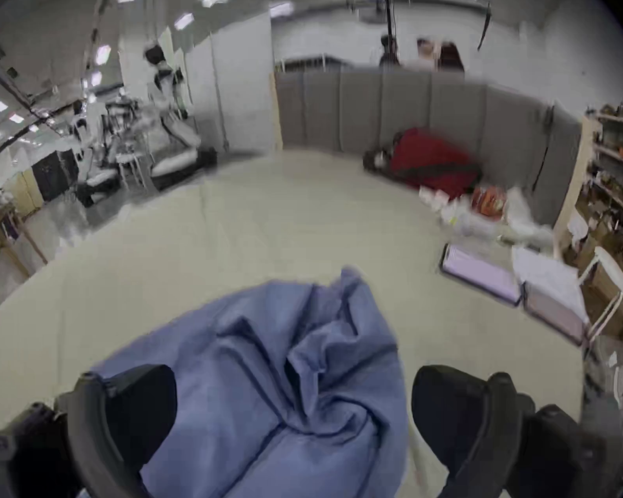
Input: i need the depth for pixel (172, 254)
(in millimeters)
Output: 376 millimeters
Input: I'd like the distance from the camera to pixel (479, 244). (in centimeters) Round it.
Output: 39 centimeters
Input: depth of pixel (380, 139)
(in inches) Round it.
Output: 27 inches
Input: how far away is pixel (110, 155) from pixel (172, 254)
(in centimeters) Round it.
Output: 447 centimeters
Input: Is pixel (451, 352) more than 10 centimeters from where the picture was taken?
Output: Yes
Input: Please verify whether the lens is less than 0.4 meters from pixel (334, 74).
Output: No
